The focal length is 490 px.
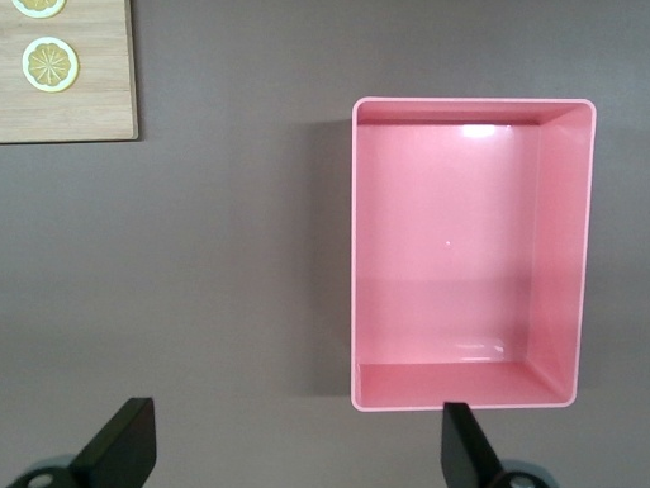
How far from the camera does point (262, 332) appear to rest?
0.606 metres

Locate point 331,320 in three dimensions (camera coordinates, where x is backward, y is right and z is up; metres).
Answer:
(-0.605, 0.008, -0.093)

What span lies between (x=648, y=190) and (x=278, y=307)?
0.474m

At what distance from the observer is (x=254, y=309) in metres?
0.602

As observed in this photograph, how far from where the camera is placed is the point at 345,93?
22.21 inches

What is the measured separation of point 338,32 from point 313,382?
0.420 metres

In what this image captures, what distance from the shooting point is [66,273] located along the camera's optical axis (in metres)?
0.591

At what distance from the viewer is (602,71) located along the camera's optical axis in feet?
1.846

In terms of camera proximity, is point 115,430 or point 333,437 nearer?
point 115,430

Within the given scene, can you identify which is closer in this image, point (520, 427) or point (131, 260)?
point (131, 260)

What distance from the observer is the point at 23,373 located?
1.998ft

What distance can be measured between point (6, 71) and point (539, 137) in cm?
61.6

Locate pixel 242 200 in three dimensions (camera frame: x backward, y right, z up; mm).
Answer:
(-582, -97, 51)

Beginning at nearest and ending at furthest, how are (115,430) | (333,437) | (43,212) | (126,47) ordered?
(115,430) → (126,47) → (43,212) → (333,437)

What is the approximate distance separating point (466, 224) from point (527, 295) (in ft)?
0.393

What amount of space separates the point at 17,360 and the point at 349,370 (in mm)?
408

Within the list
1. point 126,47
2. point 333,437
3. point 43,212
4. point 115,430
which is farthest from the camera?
point 333,437

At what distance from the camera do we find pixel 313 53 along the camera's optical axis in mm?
557

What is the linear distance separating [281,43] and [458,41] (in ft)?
0.666

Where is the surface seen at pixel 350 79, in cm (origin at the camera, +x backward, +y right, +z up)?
(-56.2, 2.9, 19.1)

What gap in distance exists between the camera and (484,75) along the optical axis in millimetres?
562

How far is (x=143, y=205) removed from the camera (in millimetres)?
581

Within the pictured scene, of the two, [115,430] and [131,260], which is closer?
[115,430]
